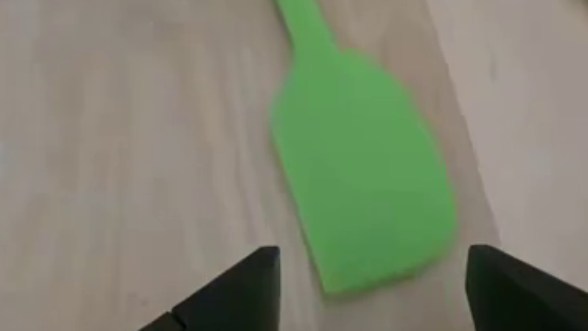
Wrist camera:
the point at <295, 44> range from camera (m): 0.156
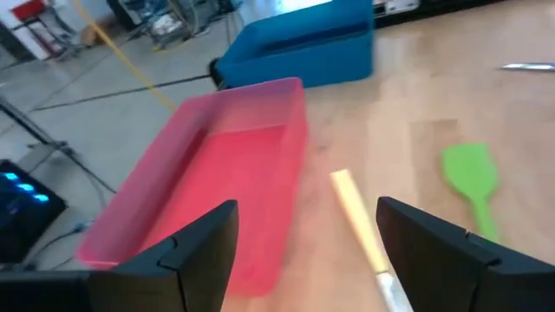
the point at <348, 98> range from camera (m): 0.401
